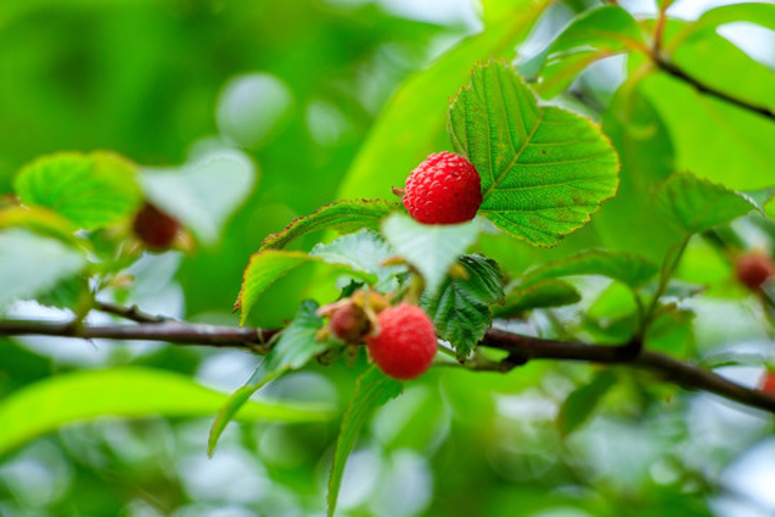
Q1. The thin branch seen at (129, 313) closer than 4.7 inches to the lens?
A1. no

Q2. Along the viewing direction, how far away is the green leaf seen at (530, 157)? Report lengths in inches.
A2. 9.0 inches

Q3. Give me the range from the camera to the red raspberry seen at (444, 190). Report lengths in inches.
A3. 8.7 inches

